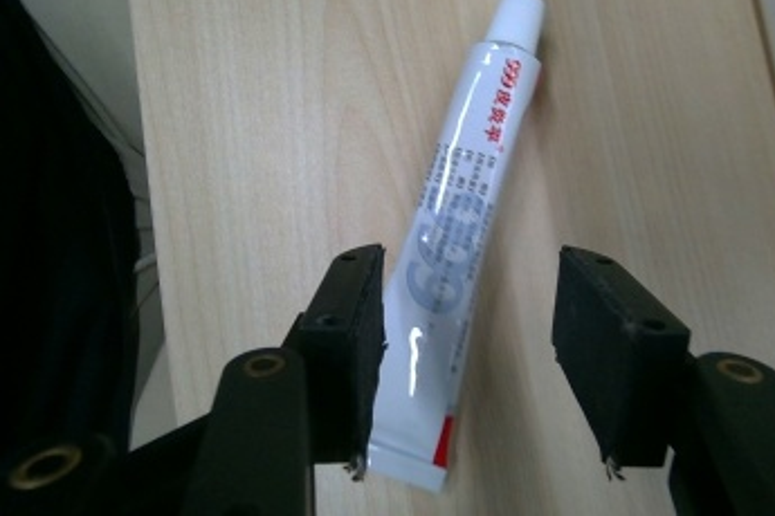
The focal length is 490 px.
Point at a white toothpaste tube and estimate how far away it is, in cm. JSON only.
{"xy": [430, 288], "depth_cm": 12.8}
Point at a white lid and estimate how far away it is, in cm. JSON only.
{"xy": [520, 14], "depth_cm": 13.2}
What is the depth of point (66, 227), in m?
0.22
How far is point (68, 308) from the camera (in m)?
0.21
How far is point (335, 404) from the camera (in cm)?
7.4
